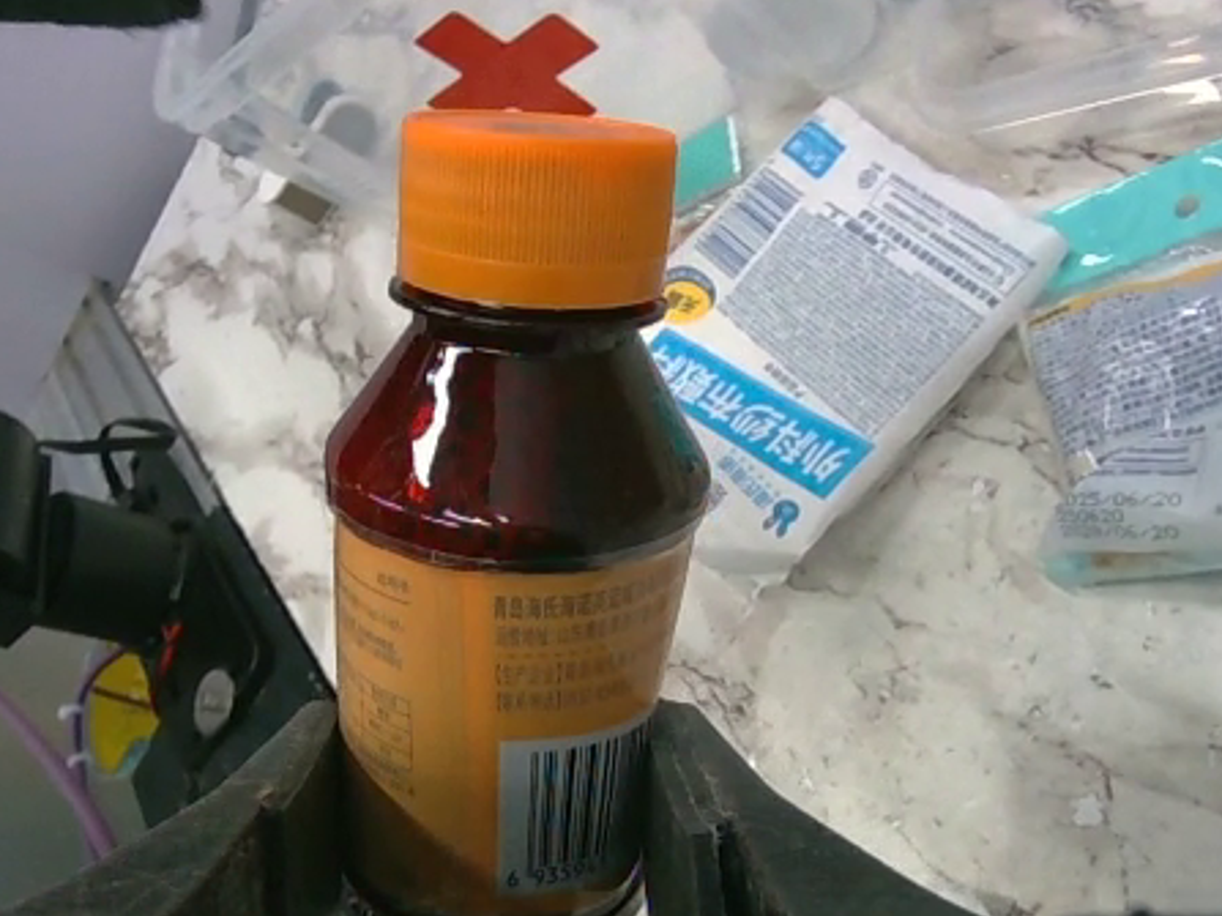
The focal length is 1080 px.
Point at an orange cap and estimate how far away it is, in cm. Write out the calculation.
Location: (528, 211)
Edge pixels: (400, 203), (668, 219)
Size in the image = √((668 - 400)² + (219 - 203)²) = 268 px
Physical size ≈ 2.6 cm
Distance from the camera = focal length · physical size / size in the image = 1080 · 2.6 / 268 = 10.5 cm
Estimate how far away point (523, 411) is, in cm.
10.7
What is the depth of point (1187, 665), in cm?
21.3
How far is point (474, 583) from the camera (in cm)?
10.9
